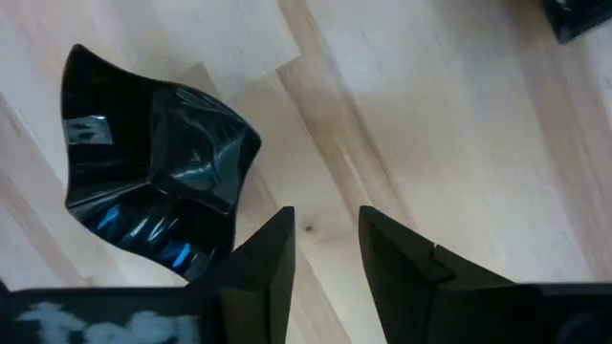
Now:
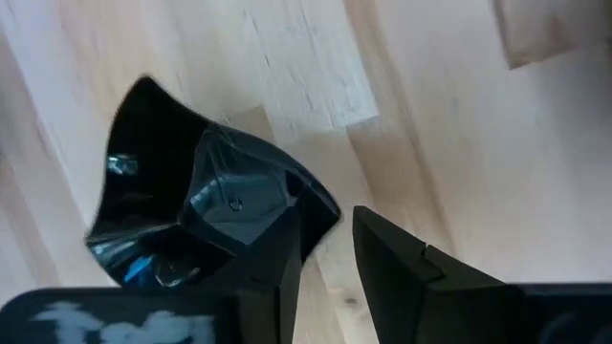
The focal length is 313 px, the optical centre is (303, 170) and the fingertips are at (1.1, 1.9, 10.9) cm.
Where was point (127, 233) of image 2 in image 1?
[101, 195]
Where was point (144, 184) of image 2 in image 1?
[110, 146]
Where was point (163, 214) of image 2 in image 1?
[131, 176]
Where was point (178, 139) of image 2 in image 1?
[131, 101]
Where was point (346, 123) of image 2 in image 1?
[275, 67]
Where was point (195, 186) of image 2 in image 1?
[155, 142]
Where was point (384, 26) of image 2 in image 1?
out of view
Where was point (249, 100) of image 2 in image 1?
[188, 57]
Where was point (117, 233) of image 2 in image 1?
[91, 196]
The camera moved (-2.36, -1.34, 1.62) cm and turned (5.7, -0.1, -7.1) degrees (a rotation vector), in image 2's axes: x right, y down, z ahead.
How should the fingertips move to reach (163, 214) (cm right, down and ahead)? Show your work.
Same point in image 1: (131, 176)
Lens distortion: small
With the camera's turn undone = (131, 176) rotated by (-5.7, 0.1, 7.1) degrees = (130, 186)
Disparity in x = 130 - 163 = -33 px
Pixels from centre = 130 - 303 = -173 px
Depth = (focal length · move right - pixels from centre · move ahead) / disparity = (313 · (-2.36) - (-173) · 1.62) / (-33) = (-738.68 - (-280.26)) / (-33) = -458.42 / (-33) = 13.9 cm
Right of the camera = (x - centre x) · depth / focal length = (163 - 303) · 13.9 / 313 = -6.2 cm
Down from the camera = (y - centre y) · depth / focal length = (214 - 170) · 13.9 / 313 = 2.0 cm
From the fingertips = (right, down, depth) - fingertips = (-6.2, 2.0, 13.9) - (1.1, 1.9, 10.9) = (-7.3, 0.1, 3.0) cm
Between the fingers? no
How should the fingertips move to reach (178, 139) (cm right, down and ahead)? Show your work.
Same point in image 1: (131, 101)
Lens distortion: small
With the camera's turn undone = (131, 101) rotated by (-5.7, 0.1, 7.1) degrees = (143, 113)
Disparity in x = 143 - 178 = -35 px
Pixels from centre = 143 - 303 = -160 px
Depth = (focal length · move right - pixels from centre · move ahead) / disparity = (313 · (-2.36) - (-160) · 1.62) / (-35) = (-738.68 - (-259.2)) / (-35) = -479.48 / (-35) = 13.7 cm
Right of the camera = (x - centre x) · depth / focal length = (178 - 303) · 13.7 / 313 = -5.5 cm
Down from the camera = (y - centre y) · depth / focal length = (139 - 170) · 13.7 / 313 = -1.4 cm
From the fingertips = (right, down, depth) - fingertips = (-5.5, -1.4, 13.7) - (1.1, 1.9, 10.9) = (-6.6, -3.3, 2.8) cm
Between the fingers? no
